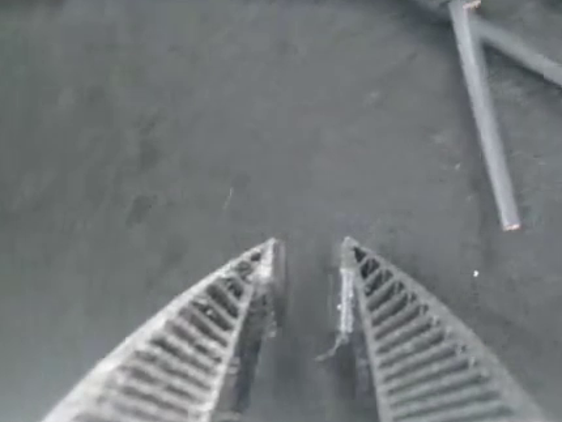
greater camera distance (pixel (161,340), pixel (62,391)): pixel (62,391)
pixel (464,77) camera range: 14.7 centimetres
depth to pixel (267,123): 14.4 centimetres
